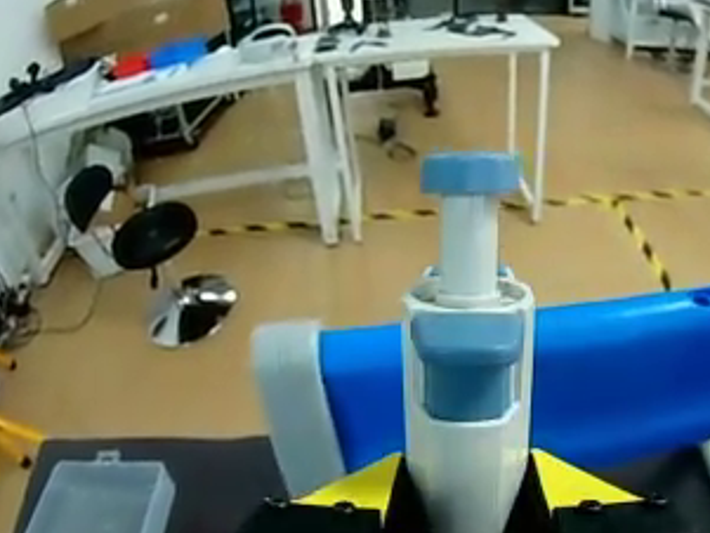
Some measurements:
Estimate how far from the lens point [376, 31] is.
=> 5.5 feet.
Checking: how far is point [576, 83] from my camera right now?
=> 10.0 feet.
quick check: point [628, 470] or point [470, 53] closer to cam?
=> Point [628, 470].
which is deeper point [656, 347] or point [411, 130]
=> Point [411, 130].
